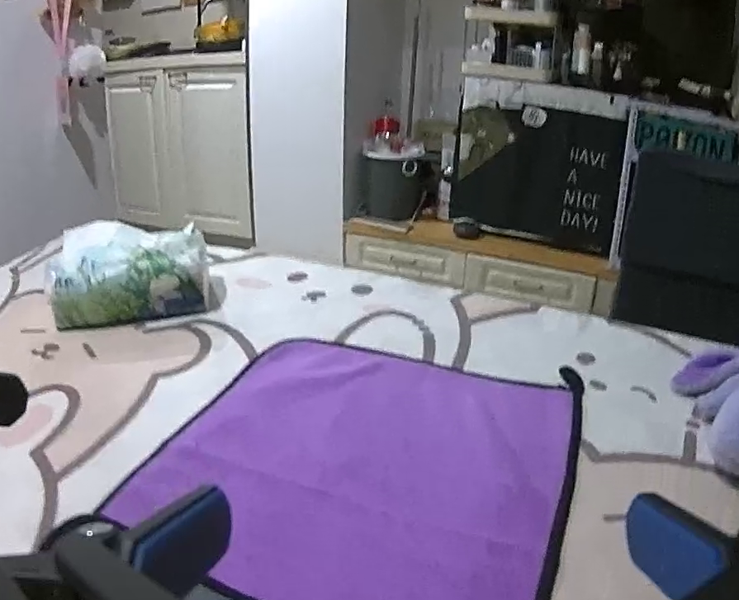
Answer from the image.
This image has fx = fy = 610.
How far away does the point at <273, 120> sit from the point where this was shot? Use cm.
~239 cm

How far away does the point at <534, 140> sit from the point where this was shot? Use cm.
~210 cm

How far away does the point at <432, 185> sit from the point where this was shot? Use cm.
~246 cm

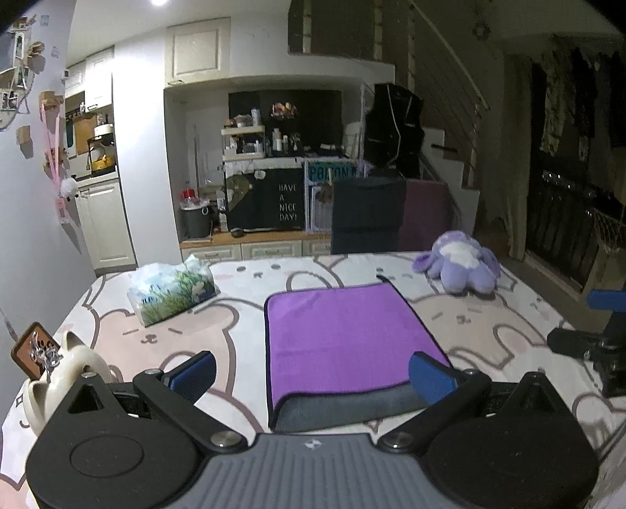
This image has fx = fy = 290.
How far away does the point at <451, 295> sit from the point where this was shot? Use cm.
~63 cm

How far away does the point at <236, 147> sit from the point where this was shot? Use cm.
~200 cm

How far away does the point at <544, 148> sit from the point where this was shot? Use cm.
~147 cm

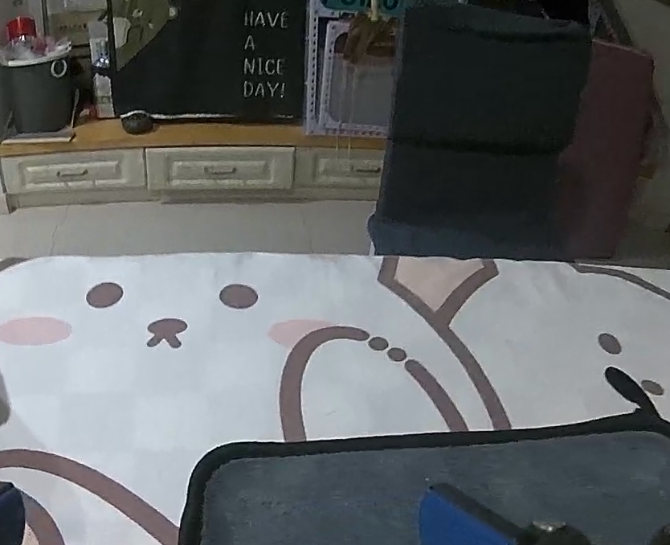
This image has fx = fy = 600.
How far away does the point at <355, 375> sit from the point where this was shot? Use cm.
~34 cm

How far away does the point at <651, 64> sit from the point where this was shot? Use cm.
~167 cm

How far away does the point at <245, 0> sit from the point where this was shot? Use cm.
~172 cm

